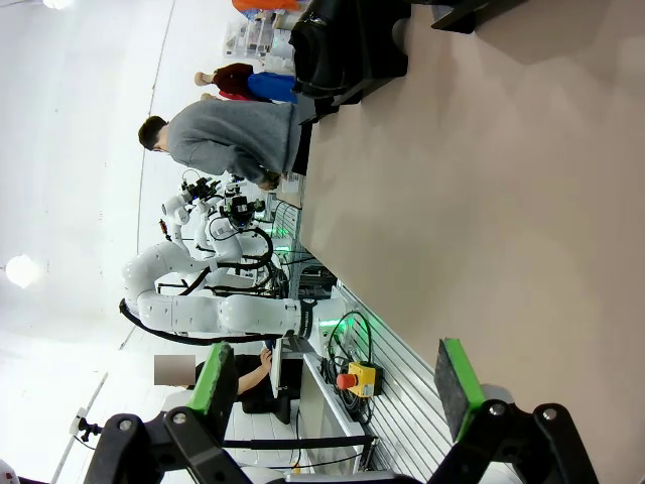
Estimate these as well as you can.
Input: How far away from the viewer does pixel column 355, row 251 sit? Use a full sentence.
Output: The depth of pixel column 355, row 251 is 0.723 m.
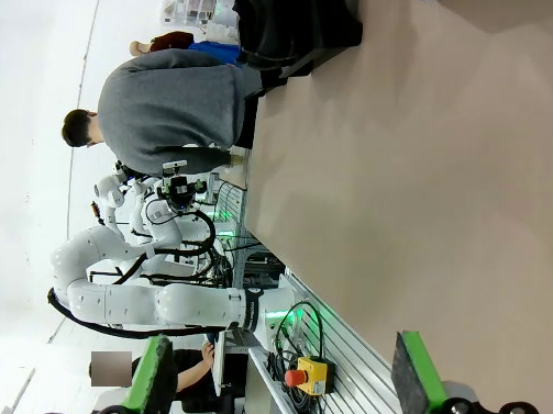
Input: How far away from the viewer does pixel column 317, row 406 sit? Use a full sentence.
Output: The depth of pixel column 317, row 406 is 0.878 m.
